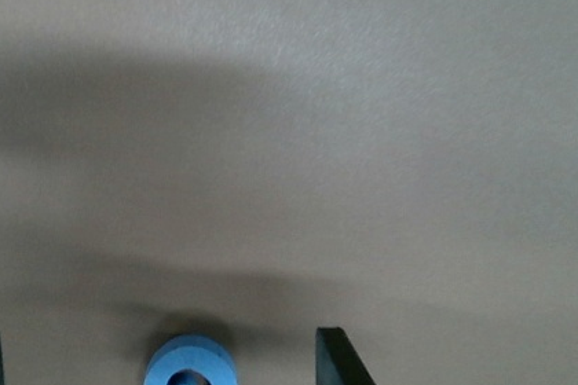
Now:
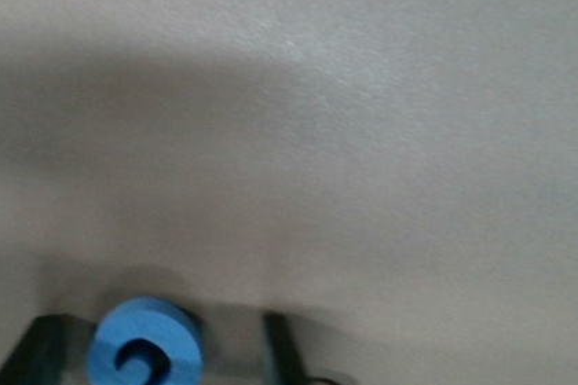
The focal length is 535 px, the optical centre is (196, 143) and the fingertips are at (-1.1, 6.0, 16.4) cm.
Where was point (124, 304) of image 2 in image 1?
[172, 341]
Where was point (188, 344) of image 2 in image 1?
[226, 372]
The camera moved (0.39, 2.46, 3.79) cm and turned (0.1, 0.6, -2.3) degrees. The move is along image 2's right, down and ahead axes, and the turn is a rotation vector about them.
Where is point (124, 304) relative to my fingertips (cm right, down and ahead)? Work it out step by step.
Match in image 1: (172, 341)
Lens distortion: small
Corrected for the turn = (172, 341) rotated by (-0.1, -0.6, 2.3) degrees = (158, 341)
Parallax in y = 341 - 304 = 37 px
Pixels from centre = 341 - 143 = 198 px
Depth = (focal length * move down - pixels from centre * move ahead) / parallax = (535 * 2.46 - 198 * 3.79) / 37 = (1316.1 - 750.42) / 37 = 565.68 / 37 = 15.3 cm
Right of the camera = (x - centre x) * depth / focal length = (124 - 196) * 15.3 / 535 = -2.1 cm
Down from the camera = (y - centre y) * depth / focal length = (304 - 143) * 15.3 / 535 = 4.6 cm
Offset = (right, down, depth) - fingertips = (-2.1, 4.6, 15.3) - (-1.1, 6.0, 16.4) = (-1.0, -1.4, -1.1) cm
Between the fingers? maybe
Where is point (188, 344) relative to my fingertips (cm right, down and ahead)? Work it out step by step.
Match in image 1: (226, 372)
Lens distortion: small
Corrected for the turn = (226, 372) rotated by (-0.1, -0.6, 2.3) degrees = (211, 374)
Parallax in y = 374 - 344 = 30 px
Pixels from centre = 374 - 143 = 231 px
Depth = (focal length * move down - pixels from centre * move ahead) / parallax = (535 * 2.46 - 231 * 3.79) / 30 = (1316.1 - 875.49) / 30 = 440.61 / 30 = 14.7 cm
Right of the camera = (x - centre x) * depth / focal length = (188 - 196) * 14.7 / 535 = -0.2 cm
Down from the camera = (y - centre y) * depth / focal length = (344 - 143) * 14.7 / 535 = 5.5 cm
Offset = (right, down, depth) - fingertips = (-0.2, 5.5, 14.7) - (-1.1, 6.0, 16.4) = (0.9, -0.5, -1.7) cm
Between the fingers? yes
